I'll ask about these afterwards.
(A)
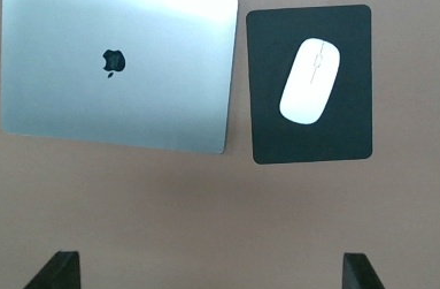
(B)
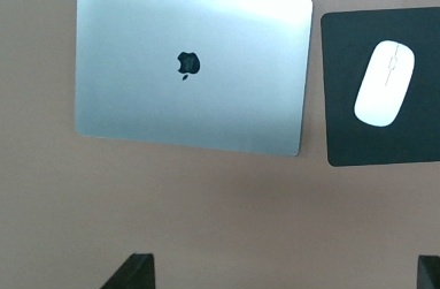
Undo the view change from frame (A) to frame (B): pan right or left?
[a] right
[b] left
a

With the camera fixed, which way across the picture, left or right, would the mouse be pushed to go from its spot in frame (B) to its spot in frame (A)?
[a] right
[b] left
b

